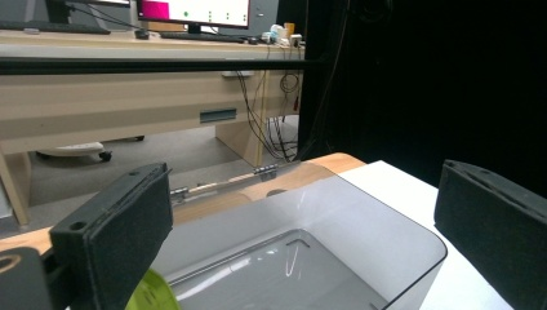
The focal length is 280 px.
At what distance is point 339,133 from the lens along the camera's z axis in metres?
1.576

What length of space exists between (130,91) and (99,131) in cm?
22.5

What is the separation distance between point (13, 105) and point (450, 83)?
5.504ft

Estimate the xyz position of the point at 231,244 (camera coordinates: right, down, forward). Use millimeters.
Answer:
(-49, 103, 321)

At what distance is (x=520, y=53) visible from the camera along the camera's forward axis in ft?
3.085

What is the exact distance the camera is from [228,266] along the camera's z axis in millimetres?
302

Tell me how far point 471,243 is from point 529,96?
1210 mm

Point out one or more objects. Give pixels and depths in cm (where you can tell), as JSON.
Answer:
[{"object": "open box", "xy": [336, 247], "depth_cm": 32.8}, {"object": "case", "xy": [154, 292]}]

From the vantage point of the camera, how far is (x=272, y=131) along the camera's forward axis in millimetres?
1913

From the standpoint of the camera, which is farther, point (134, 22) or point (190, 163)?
point (190, 163)

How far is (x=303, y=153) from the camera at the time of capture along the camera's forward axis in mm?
1538

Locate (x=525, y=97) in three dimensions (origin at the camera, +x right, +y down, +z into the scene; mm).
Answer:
(865, -197, 957)

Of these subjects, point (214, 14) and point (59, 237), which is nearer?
point (59, 237)

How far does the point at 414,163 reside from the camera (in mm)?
1344

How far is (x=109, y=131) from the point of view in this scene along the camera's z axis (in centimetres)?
124.6

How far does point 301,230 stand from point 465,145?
1087 mm

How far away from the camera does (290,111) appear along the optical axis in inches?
70.06

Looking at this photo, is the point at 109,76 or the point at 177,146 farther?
the point at 177,146
